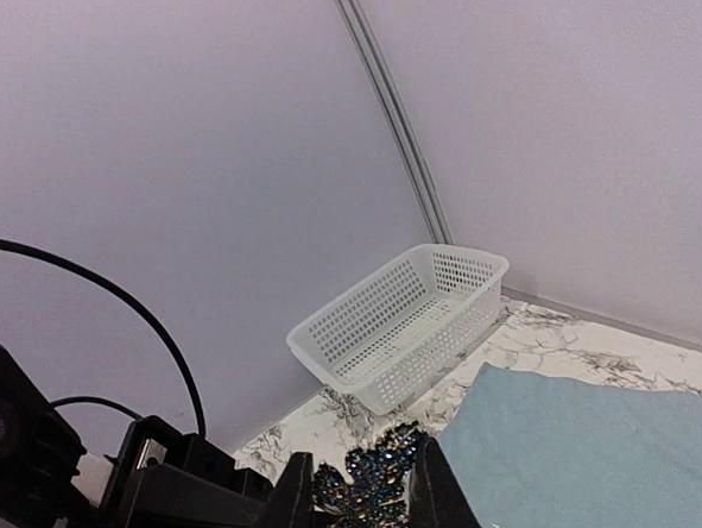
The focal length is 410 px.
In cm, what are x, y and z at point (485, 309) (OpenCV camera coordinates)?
(21.7, 7.4, 63.7)

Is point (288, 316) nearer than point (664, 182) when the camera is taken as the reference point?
No

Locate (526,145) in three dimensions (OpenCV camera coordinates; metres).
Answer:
(0.265, -0.177, 0.561)

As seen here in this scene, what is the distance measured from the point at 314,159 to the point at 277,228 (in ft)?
0.461

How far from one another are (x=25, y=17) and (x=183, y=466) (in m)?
0.697

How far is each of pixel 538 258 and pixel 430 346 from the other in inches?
10.24

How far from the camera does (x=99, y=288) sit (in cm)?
56.5

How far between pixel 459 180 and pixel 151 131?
0.546 metres

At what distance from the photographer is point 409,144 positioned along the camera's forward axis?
786mm

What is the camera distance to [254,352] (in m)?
0.720

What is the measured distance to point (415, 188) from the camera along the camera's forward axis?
83.6 cm

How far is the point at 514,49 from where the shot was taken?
1.567 feet

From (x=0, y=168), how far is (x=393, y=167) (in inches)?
28.20

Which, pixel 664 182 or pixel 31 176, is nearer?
pixel 664 182

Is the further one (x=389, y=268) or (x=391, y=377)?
(x=389, y=268)

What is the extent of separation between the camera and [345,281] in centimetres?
79.1

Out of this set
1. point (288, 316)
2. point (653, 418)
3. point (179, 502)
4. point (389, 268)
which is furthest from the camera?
point (389, 268)

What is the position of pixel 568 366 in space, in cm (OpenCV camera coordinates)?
(31.3, 14.8, 52.0)

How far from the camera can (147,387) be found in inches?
24.67

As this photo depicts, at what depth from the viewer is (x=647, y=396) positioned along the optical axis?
1.337 ft

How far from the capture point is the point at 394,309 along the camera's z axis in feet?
2.686

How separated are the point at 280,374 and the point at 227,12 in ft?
2.175

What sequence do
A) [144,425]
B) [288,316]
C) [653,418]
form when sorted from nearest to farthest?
[144,425] → [653,418] → [288,316]
